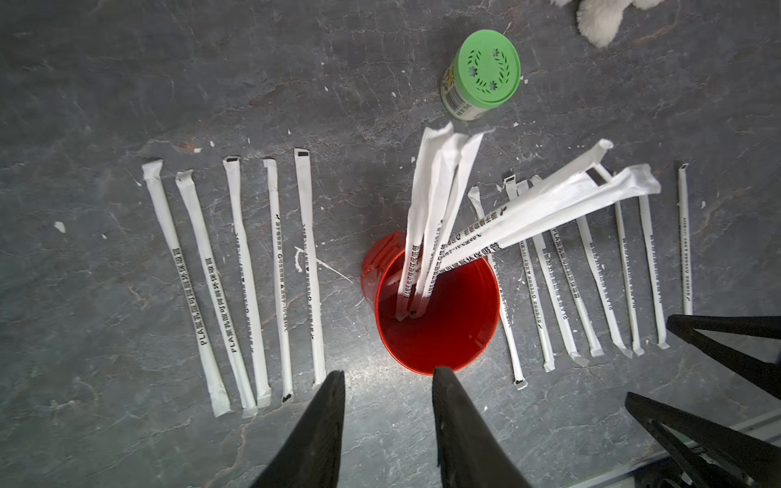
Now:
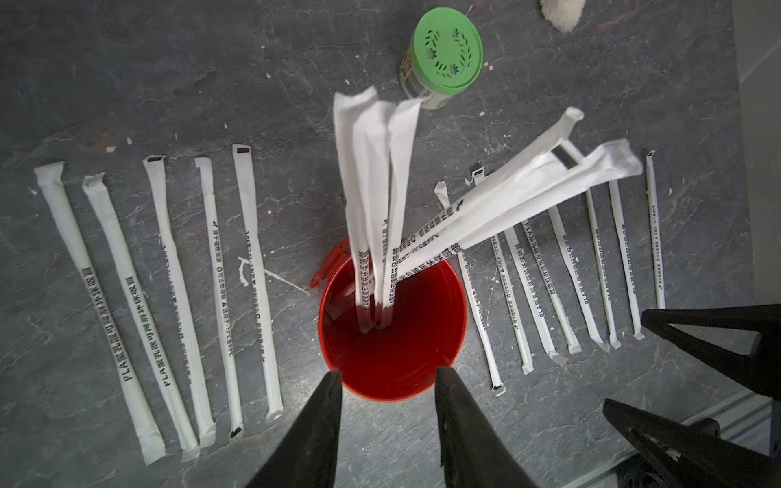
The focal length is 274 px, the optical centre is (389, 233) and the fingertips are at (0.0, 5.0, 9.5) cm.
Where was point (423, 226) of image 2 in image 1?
[469, 227]
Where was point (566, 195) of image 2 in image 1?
[595, 207]
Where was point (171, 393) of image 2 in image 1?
[236, 359]
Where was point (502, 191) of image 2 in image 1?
[541, 201]
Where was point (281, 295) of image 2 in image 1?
[329, 282]
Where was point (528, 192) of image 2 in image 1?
[562, 203]
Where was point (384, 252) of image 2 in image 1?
[434, 247]
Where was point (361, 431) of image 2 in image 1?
[392, 409]
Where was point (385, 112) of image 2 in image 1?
[459, 141]
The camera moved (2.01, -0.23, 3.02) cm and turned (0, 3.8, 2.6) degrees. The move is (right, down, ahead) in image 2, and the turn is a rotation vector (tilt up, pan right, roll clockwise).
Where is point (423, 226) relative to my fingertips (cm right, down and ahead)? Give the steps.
Same point in image 1: (469, 227)
Lens distortion: small
Corrected for the turn = (469, 227) rotated by (0, -3.8, -2.6) degrees = (449, 224)
Disparity in x = 449 - 423 = 26 px
Pixels from centre = 449 - 389 = 60 px
Depth = (focal length · move right - pixels from centre · move ahead) / disparity = (274 · 2.01 - 60 · 3.02) / 26 = (550.74 - 181.2) / 26 = 369.54 / 26 = 14.2 cm
Right of the camera = (x - centre x) · depth / focal length = (423 - 389) · 14.2 / 274 = 1.8 cm
Down from the camera = (y - centre y) · depth / focal length = (226 - 233) · 14.2 / 274 = -0.4 cm
Offset = (right, down, depth) - fingertips = (1.8, -0.4, 14.2) - (0.0, 5.0, 9.5) = (1.8, -5.4, 4.7) cm
Would the fingertips close on that exact spot? no
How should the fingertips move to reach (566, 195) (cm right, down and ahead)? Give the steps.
Same point in image 1: (595, 207)
Lens distortion: small
Corrected for the turn = (595, 207) rotated by (0, -3.8, -2.6) degrees = (567, 200)
Disparity in y = 200 - 195 = 5 px, too small to triangulate
Estimated depth ≈ 10.9 cm
Right of the camera = (x - centre x) · depth / focal length = (566 - 389) · 10.9 / 274 = 7.0 cm
Down from the camera = (y - centre y) · depth / focal length = (195 - 233) · 10.9 / 274 = -1.5 cm
Offset = (right, down, depth) - fingertips = (7.0, -1.5, 10.9) - (0.0, 5.0, 9.5) = (7.0, -6.5, 1.4) cm
Would the fingertips close on that exact spot? no
